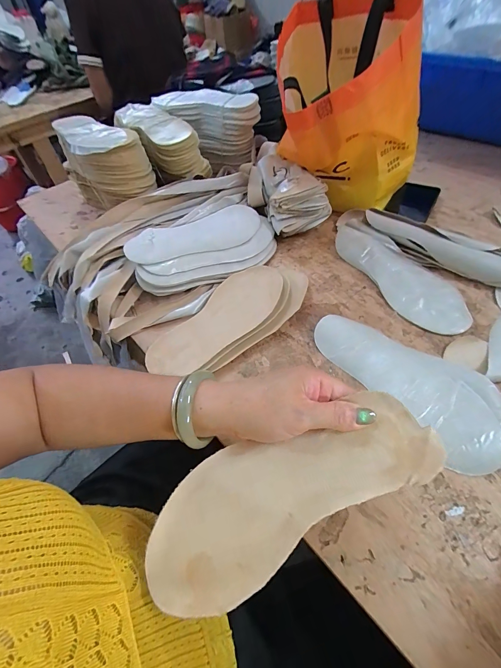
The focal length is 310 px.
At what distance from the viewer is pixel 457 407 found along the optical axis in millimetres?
345

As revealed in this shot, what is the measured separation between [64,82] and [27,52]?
0.327 meters

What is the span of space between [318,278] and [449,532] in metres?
0.358

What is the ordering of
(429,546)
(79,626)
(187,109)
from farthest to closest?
(187,109) > (429,546) > (79,626)

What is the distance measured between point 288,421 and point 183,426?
0.327 feet

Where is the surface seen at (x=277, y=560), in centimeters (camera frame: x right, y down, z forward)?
(2.0, 16.7, 22.8)

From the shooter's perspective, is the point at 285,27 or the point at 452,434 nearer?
the point at 452,434

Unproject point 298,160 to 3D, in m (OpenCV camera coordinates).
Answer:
(0.082, -0.301, 0.534)

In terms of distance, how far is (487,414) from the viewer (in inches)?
13.19

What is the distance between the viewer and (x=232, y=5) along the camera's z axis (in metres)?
1.637

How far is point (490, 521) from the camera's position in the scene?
0.947 ft

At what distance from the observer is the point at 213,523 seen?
252 millimetres

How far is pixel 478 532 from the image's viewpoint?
0.284 meters

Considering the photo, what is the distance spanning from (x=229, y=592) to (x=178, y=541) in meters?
0.054

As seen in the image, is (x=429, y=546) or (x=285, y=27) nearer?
(x=429, y=546)

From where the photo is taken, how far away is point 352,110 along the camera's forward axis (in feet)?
1.404

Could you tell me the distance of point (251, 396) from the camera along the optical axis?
249 mm

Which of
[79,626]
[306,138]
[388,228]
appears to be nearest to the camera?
[79,626]

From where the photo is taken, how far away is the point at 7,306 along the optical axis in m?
1.603

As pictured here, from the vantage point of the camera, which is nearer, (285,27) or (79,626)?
(79,626)

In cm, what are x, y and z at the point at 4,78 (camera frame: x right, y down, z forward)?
(-119.9, -124.7, 150.6)

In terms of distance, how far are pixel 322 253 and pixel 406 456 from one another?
0.384 meters

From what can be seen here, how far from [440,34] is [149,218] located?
714mm
